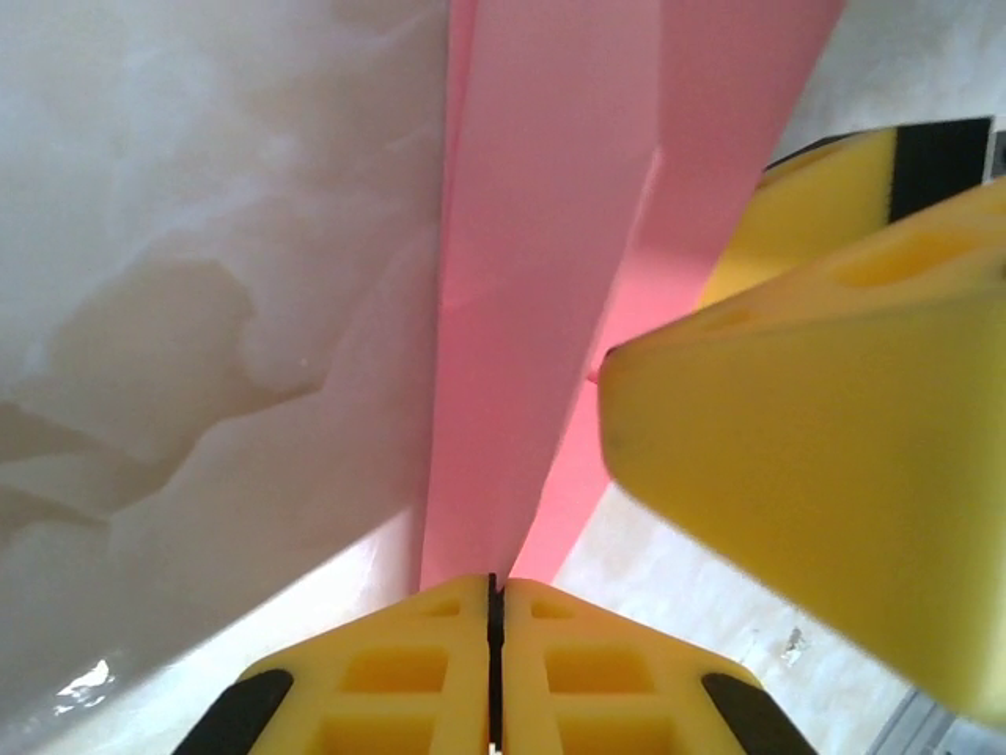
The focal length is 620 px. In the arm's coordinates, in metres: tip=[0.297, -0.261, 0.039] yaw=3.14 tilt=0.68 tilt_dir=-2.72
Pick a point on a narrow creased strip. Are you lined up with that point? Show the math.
Narrow creased strip: pixel (527, 283)
Going straight down, the gripper lands at: (434, 560)
Error right in the image ≈ 0.005 m
Error up in the image ≈ 0.049 m
Image right, in the arm's axes = (cos(yaw), sin(yaw)) = (cos(3.14), sin(3.14)) = (-1.000, 0.002)
Image up, in the arm's axes = (-sin(yaw), cos(yaw)) = (-0.002, -1.000)
Move = error right · image right + error up · image up = 0.005 · (-1.000, 0.002) + 0.049 · (-0.002, -1.000) = (-0.005, -0.049) m
Goal = tip + move = (0.297, -0.261) + (-0.005, -0.049) = (0.292, -0.310) m
Length of the move = √((-0.005)² + (-0.049)²) = 0.049 m
Lined up (within 0.02 m)? 0.049 ≥ 0.02, so no
